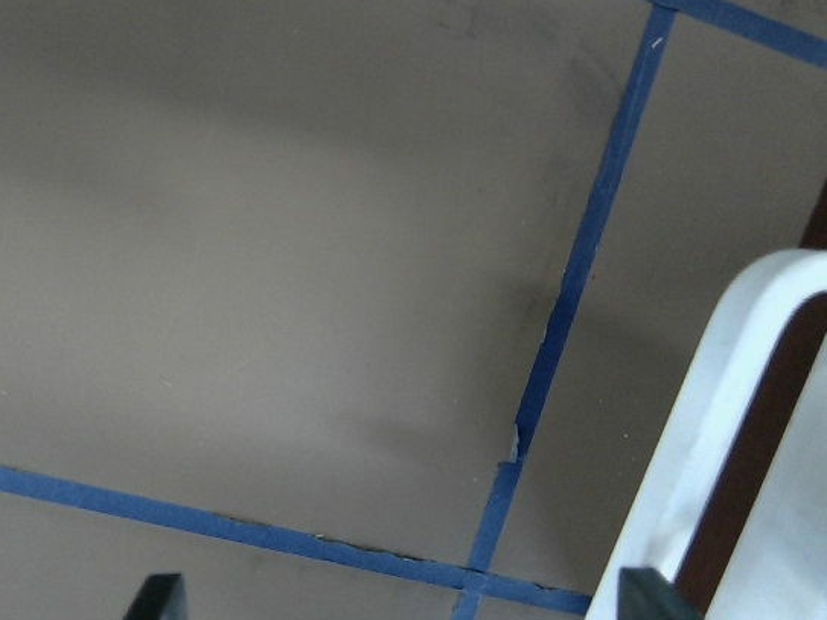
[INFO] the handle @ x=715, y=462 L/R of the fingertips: right
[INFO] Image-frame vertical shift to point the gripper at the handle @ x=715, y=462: up
